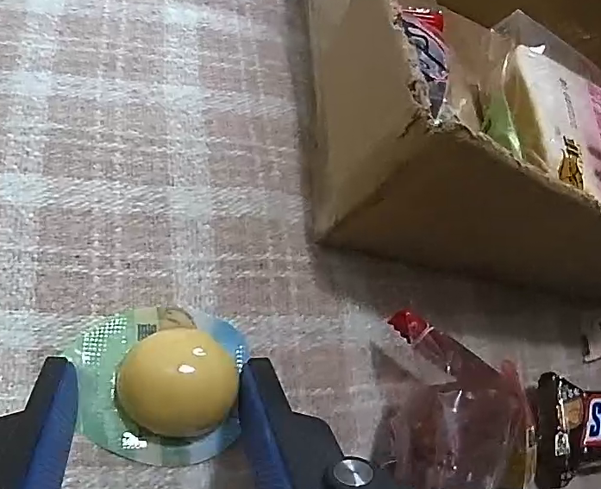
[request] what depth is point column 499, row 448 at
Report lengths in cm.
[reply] 12.5
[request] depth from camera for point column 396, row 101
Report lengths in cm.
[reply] 12.1
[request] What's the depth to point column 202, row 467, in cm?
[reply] 12.0
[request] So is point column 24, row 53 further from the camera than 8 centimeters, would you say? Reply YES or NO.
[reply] YES
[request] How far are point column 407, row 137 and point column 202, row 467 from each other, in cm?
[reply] 9.1
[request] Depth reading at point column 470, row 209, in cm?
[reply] 13.7
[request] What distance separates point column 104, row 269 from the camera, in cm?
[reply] 12.9
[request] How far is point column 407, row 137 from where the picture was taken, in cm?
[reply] 11.8
